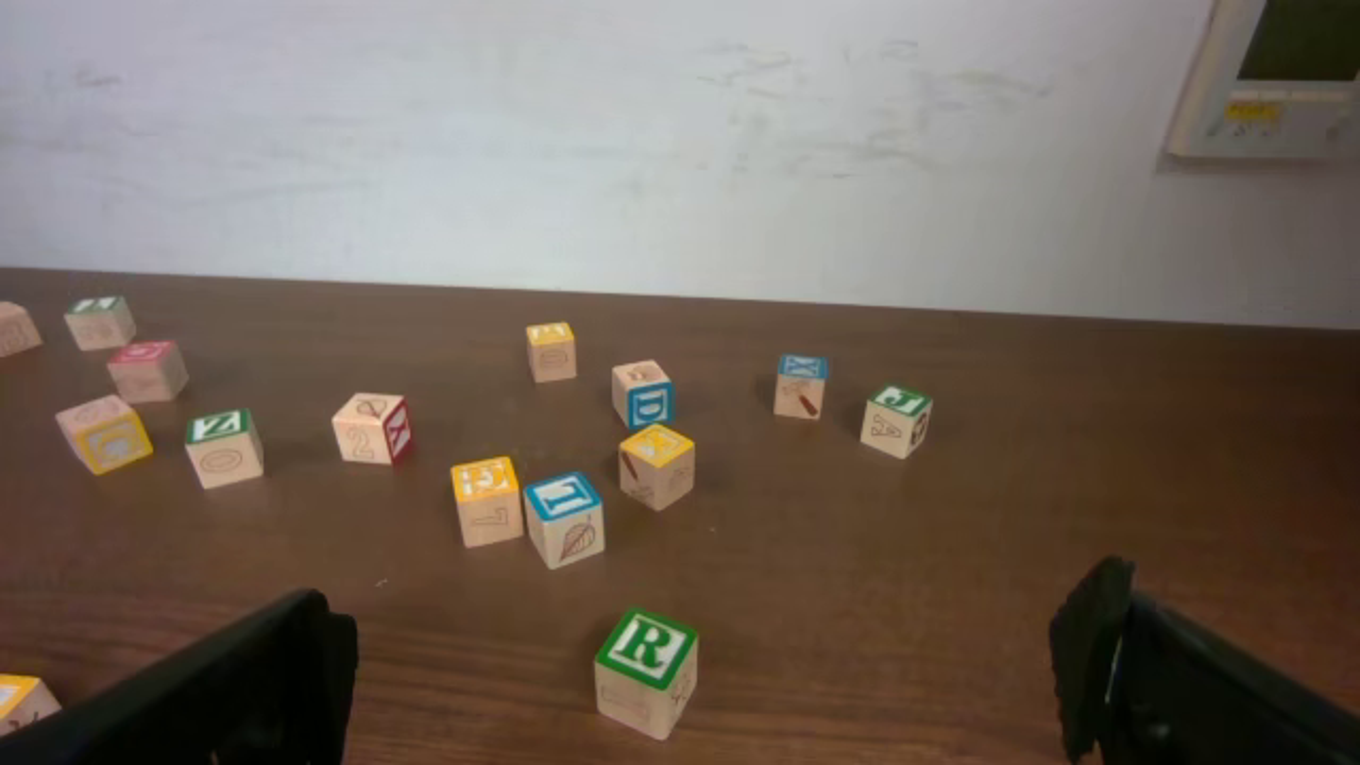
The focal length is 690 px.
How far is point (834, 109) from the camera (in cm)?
54.3
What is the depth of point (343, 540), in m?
0.350
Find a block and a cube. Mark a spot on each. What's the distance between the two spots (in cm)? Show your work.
Block: at (649, 655), depth ≈ 25.6 cm
Cube: at (564, 506), depth ≈ 32.8 cm
Difference in the image plane ≈ 6.0 cm
Depth difference = 32.8 − 25.6 = 7.2 cm
Straight-line distance = √(difference in the image plane² + depth difference²) = √(6.0² + 7.2²) = 9.4 cm
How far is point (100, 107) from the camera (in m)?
0.583
